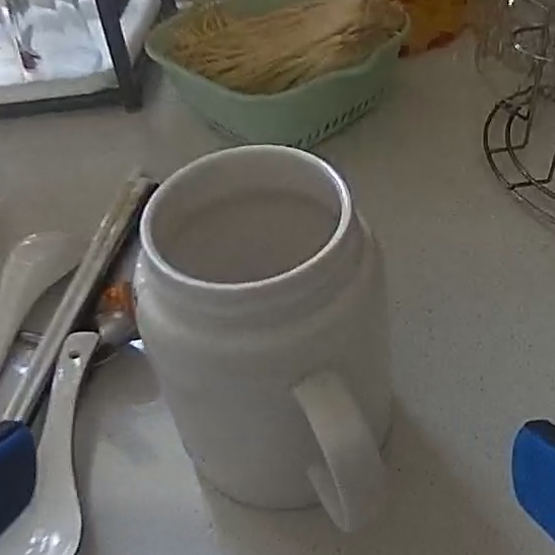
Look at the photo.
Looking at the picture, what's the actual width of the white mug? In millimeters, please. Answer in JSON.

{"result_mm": 81}

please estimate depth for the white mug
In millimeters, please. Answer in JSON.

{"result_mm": 227}

